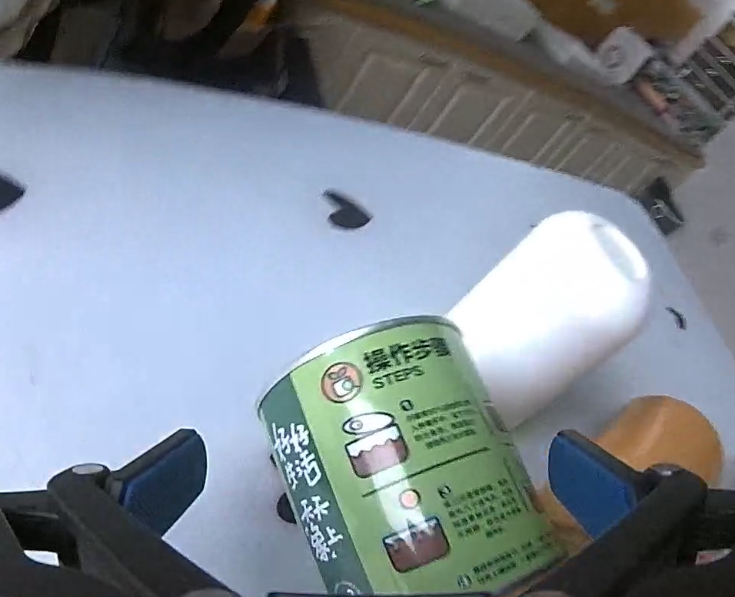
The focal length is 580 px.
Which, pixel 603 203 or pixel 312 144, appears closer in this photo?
pixel 312 144

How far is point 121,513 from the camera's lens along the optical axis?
0.080 m

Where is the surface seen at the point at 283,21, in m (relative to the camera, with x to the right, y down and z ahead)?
(-0.148, -0.482, 0.912)

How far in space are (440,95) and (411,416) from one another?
4.978ft

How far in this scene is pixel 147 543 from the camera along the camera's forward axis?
7.3 cm

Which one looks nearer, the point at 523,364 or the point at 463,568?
the point at 463,568

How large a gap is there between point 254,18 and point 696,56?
7.768ft

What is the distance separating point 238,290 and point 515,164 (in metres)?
0.317

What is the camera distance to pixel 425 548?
13.4cm

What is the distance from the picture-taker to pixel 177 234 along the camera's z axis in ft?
0.782

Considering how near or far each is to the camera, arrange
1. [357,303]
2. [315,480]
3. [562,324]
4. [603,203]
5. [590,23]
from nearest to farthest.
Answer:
1. [315,480]
2. [562,324]
3. [357,303]
4. [603,203]
5. [590,23]

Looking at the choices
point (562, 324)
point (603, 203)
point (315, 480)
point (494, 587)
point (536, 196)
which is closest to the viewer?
point (494, 587)

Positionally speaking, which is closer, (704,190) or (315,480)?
(315,480)

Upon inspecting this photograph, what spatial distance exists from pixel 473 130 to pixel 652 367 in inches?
56.56

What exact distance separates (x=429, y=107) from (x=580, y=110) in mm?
604

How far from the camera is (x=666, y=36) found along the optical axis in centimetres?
237.5

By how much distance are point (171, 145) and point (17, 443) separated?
0.169 meters

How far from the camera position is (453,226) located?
358 millimetres

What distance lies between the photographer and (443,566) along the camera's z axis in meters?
0.131

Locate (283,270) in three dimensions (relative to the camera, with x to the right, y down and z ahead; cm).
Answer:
(-3.8, -1.2, 25.8)

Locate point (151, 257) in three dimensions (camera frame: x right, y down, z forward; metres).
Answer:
(-0.089, -0.017, 0.224)

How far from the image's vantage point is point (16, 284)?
0.600 ft

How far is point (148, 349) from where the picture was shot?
199 millimetres
